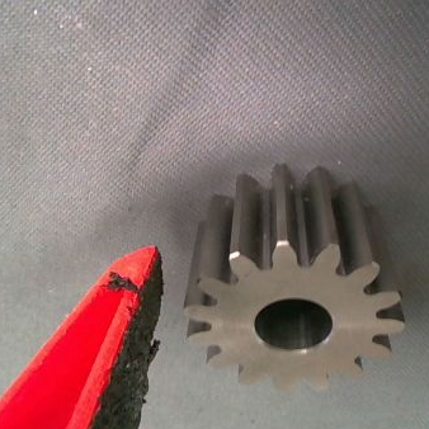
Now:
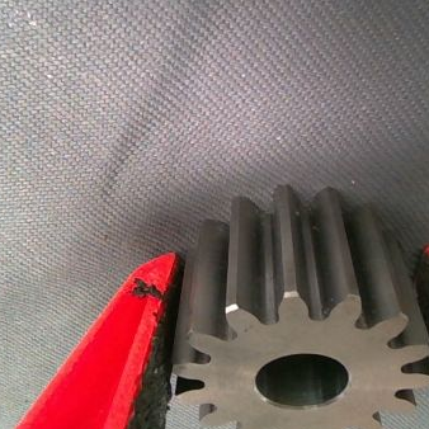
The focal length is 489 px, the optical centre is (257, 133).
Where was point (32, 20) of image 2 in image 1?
[78, 23]
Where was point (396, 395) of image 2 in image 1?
[373, 340]
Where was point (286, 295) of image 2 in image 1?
[278, 243]
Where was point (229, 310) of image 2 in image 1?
[232, 257]
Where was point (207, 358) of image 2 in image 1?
[214, 301]
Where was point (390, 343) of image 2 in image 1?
[366, 289]
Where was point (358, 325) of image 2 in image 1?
[338, 272]
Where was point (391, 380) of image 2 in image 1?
[368, 325]
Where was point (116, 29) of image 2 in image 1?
[145, 30]
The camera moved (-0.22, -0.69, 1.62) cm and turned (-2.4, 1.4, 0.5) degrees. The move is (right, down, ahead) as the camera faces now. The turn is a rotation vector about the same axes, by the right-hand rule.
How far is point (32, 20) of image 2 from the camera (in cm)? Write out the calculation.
Same point in image 1: (78, 23)
Lens distortion: small
Without the rotation = (78, 23) rotated by (2.4, -1.4, -0.5) degrees = (61, 2)
Disparity in x = 61 - 32 = 29 px
Pixels from centre = 61 - 257 = -196 px
Depth = (focal length · move right - pixels from centre · move ahead) / disparity = (489 · (-0.22) - (-196) · 1.62) / 29 = (-107.58 - (-317.52)) / 29 = 209.94 / 29 = 7.2 cm
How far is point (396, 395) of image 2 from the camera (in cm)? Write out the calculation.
Same point in image 1: (373, 340)
Lens distortion: small
Without the rotation = (373, 340) rotated by (2.4, -1.4, -0.5) degrees = (360, 314)
Disparity in y = 314 - 395 = -81 px
Pixels from centre = 314 - 133 = 181 px
Depth = (focal length · move down - pixels from centre · move ahead) / disparity = (489 · (-0.69) - 181 · 1.62) / (-81) = (-337.41 - 293.22) / (-81) = -630.63 / (-81) = 7.8 cm
